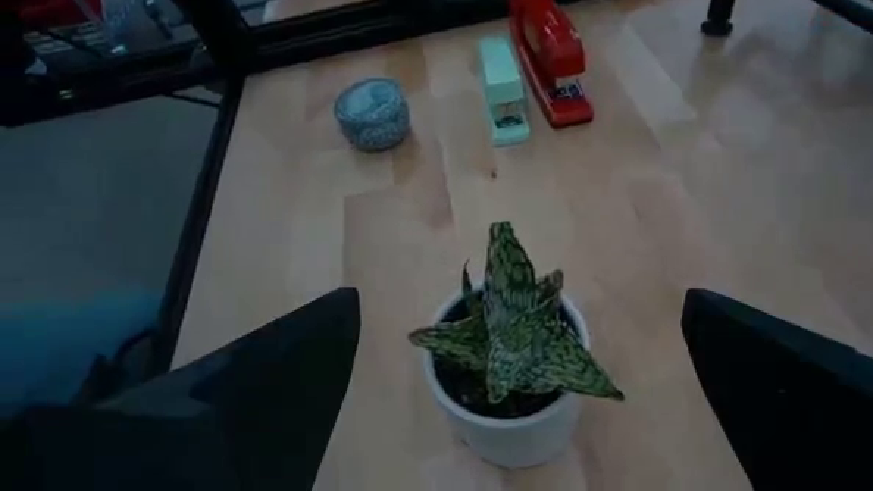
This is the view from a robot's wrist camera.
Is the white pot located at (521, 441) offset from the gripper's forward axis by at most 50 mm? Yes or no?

no

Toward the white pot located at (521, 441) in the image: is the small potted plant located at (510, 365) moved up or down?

down

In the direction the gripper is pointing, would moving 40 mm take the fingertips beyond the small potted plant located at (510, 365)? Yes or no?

no

